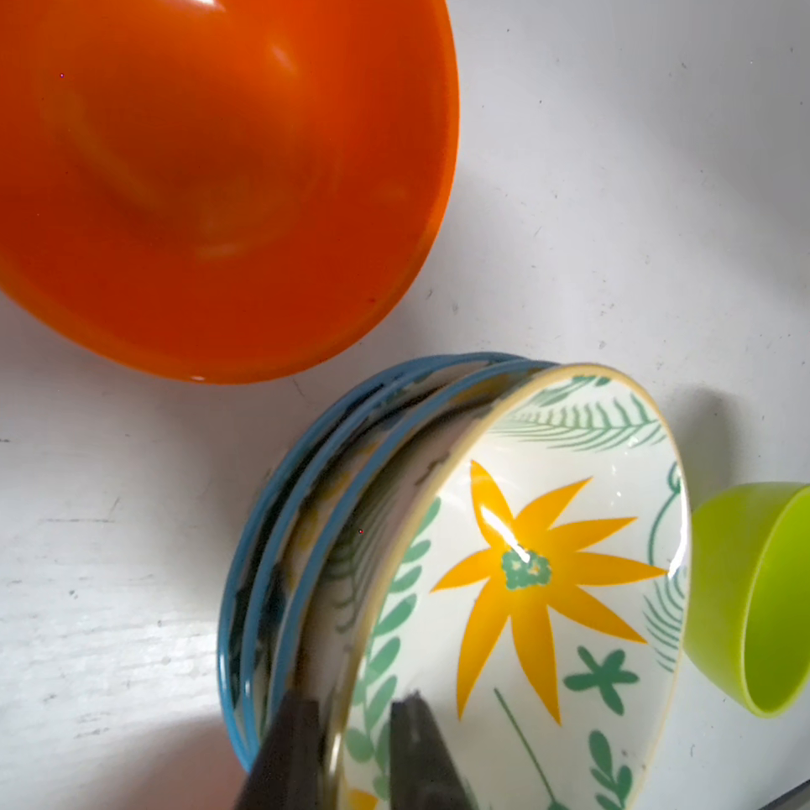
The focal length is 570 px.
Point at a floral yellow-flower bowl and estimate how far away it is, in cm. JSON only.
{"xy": [518, 601], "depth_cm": 17.2}
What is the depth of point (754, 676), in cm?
31.0
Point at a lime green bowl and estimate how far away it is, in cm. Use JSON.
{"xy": [742, 576], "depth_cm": 25.6}
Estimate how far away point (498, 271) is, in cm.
22.5
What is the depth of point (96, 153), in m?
0.133
